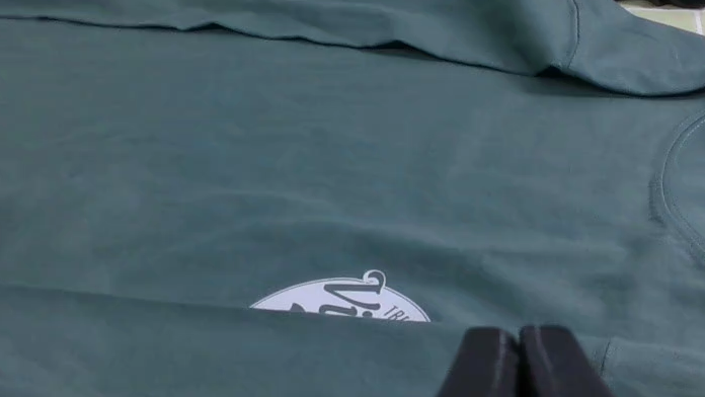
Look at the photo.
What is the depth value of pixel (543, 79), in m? 0.453 metres
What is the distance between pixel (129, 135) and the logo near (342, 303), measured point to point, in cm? 16.4 centimetres
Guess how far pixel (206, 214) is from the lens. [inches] 15.6 inches
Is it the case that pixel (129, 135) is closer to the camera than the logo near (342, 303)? no
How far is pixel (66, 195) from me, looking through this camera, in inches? 16.6 inches
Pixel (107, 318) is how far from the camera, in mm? 354 millimetres
